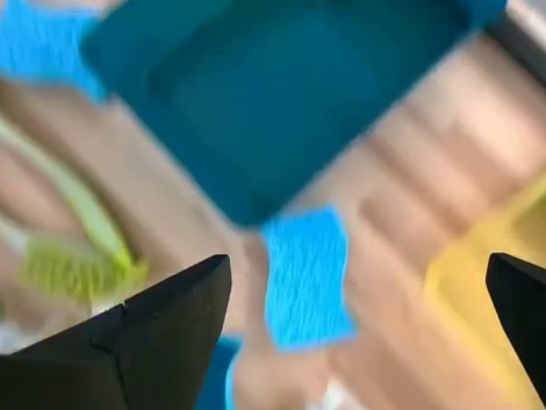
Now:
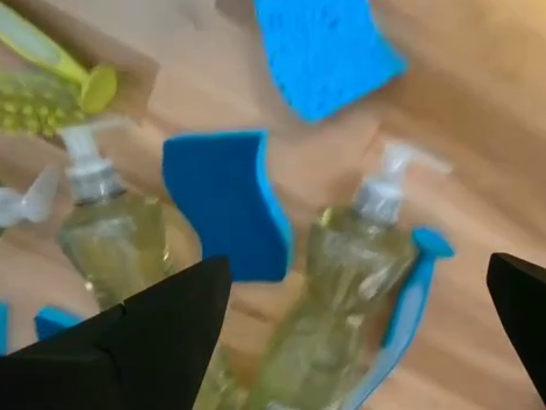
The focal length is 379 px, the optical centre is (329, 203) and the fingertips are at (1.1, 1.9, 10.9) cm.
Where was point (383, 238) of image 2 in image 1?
out of view
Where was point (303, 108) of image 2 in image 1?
[280, 339]
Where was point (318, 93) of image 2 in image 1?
[294, 332]
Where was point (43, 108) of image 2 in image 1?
[92, 278]
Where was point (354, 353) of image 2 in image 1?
out of view
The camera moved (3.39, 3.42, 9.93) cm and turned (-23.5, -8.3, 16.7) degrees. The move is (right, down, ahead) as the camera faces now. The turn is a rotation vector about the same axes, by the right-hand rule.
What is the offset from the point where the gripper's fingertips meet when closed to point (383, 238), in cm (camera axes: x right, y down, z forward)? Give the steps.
Same point in image 1: out of view, so can't triangulate
Depth ≈ 21.2 cm
Right of the camera = (x - centre x) * depth / focal length = (383 - 329) * 21.2 / 379 = 3.0 cm
Down from the camera = (y - centre y) * depth / focal length = (238 - 203) * 21.2 / 379 = 2.0 cm
From the fingertips = (right, down, depth) - fingertips = (3.0, 2.0, 21.2) - (1.1, 1.9, 10.9) = (1.9, 0.1, 10.3) cm
Between the fingers? no
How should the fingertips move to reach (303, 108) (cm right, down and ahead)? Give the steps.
Same point in image 1: (280, 339)
Lens distortion: small
Without the rotation = (280, 339) rotated by (23.5, 8.3, -16.7) degrees = (353, 180)
Shift in y = 180 - 108 = 72 px
Pixels from centre = 180 - 203 = -23 px
Depth = (focal length * move down - pixels from centre * move ahead) / shift = (379 * 3.42 - (-23) * 9.93) / 72 = (1296.18 - (-228.39)) / 72 = 1524.57 / 72 = 21.2 cm
Right of the camera = (x - centre x) * depth / focal length = (303 - 329) * 21.2 / 379 = -1.5 cm
Down from the camera = (y - centre y) * depth / focal length = (108 - 203) * 21.2 / 379 = -5.3 cm
From the fingertips = (right, down, depth) - fingertips = (-1.5, -5.3, 21.2) - (1.1, 1.9, 10.9) = (-2.6, -7.2, 10.3) cm
Between the fingers? no
